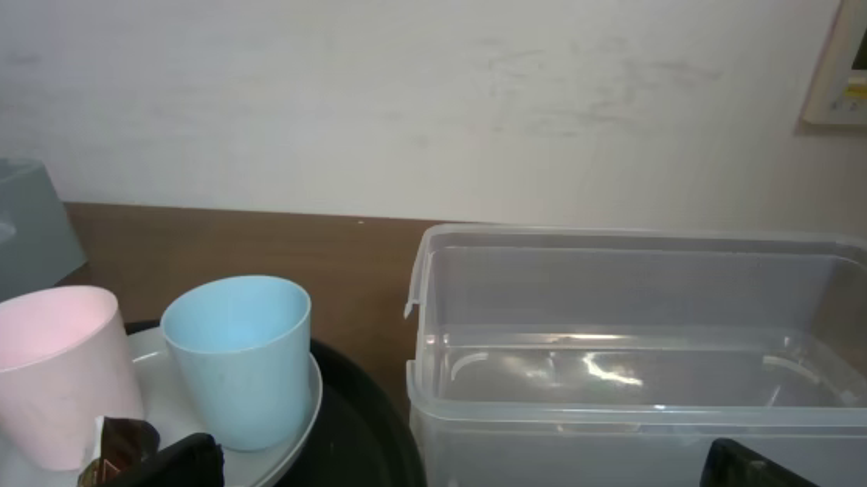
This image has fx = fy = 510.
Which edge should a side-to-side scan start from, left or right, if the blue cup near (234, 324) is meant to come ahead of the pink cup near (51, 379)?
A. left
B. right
B
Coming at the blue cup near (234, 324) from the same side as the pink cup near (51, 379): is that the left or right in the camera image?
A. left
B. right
A
